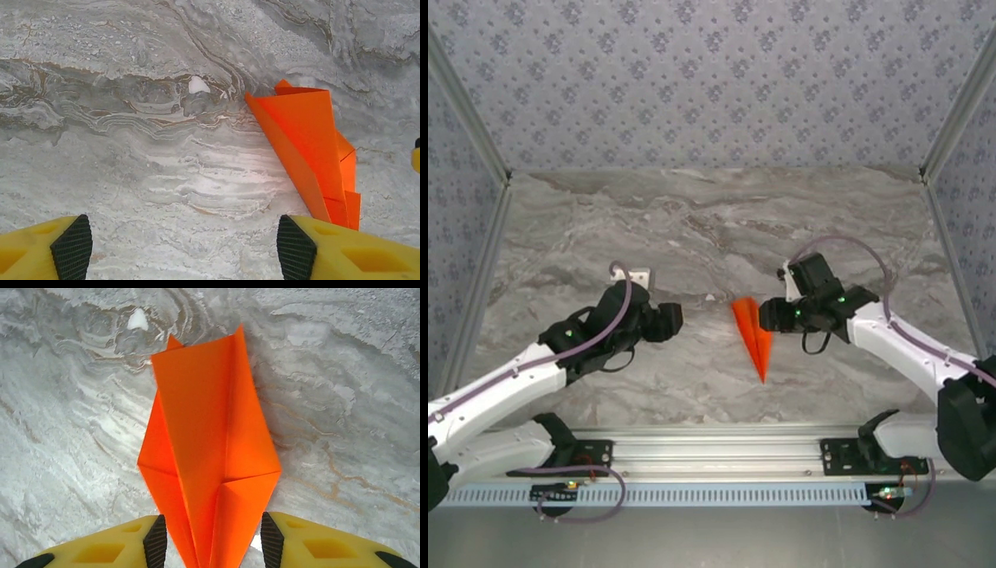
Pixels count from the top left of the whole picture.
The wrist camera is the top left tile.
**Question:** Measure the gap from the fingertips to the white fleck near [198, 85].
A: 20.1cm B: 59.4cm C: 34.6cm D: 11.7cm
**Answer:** A

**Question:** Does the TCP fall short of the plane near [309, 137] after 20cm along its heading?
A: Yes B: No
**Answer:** B

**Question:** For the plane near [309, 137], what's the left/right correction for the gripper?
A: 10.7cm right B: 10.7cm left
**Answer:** A

